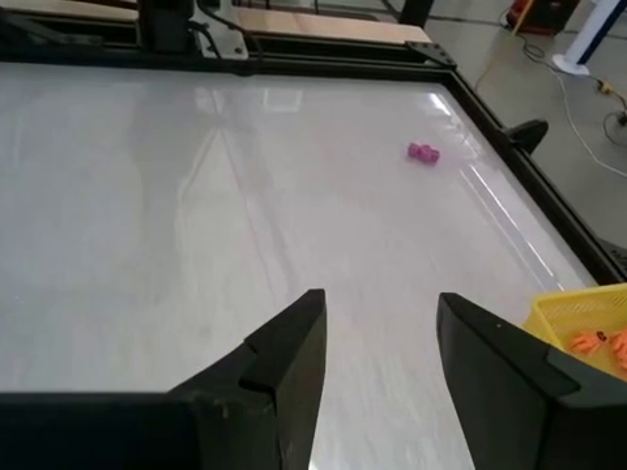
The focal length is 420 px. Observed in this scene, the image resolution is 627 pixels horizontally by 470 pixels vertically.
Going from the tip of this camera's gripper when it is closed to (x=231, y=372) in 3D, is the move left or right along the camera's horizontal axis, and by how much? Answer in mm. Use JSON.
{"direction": "left", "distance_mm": 30}

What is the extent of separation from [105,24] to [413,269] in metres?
0.435

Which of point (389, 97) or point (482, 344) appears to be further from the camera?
point (389, 97)

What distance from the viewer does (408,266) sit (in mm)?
363

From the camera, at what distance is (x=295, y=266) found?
34.0 cm

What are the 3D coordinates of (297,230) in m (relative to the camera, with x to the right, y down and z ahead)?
(-0.013, -0.004, 0.364)

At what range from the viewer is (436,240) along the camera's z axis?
1.280 feet

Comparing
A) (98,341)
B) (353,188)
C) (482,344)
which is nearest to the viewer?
(482,344)

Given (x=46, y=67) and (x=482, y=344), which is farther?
(x=46, y=67)

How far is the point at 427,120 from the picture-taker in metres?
0.521

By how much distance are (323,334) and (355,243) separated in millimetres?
275

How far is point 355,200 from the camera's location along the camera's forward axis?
1.322 feet

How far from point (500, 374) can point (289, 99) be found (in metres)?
0.457

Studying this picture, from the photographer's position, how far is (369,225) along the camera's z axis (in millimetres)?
384

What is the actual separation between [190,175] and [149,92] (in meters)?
0.127

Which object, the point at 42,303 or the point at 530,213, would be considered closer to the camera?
the point at 42,303

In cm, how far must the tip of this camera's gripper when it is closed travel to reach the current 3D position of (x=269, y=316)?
20.9

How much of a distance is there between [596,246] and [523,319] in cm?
13.5

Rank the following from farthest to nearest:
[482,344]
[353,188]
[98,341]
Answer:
[353,188], [98,341], [482,344]

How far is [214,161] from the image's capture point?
397 mm

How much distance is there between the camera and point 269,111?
18.26 inches

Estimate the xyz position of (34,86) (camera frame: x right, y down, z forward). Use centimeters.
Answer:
(-25.9, -13.8, 41.1)

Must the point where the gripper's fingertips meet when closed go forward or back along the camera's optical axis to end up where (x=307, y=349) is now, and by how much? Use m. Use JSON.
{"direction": "back", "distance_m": 0.029}

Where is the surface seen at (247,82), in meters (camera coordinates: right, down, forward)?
(-0.075, -0.174, 0.492)

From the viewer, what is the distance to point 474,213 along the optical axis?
427mm

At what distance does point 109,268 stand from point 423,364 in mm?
236

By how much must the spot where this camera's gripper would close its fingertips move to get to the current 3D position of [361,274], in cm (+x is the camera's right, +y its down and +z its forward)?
(2.2, 1.4, 24.0)
